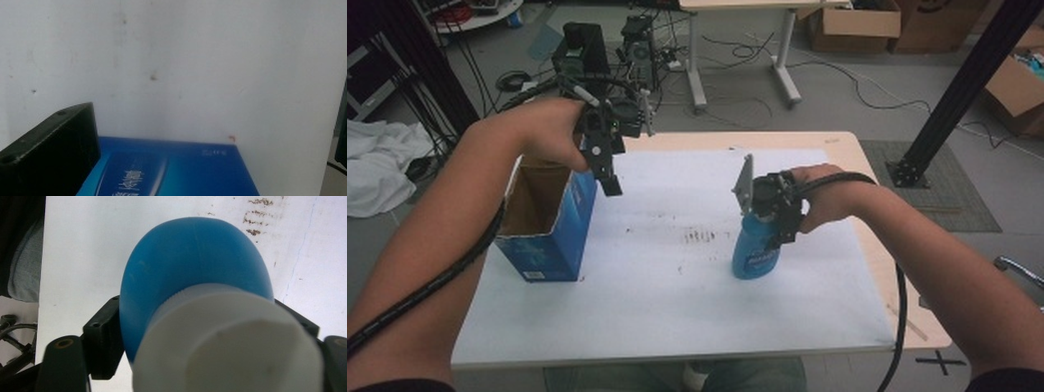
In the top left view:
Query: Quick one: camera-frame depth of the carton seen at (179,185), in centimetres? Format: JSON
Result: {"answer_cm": 23.5}
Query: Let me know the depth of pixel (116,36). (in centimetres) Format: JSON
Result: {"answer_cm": 30.9}
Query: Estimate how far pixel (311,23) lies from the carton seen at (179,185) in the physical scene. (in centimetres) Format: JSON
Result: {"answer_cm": 25.3}
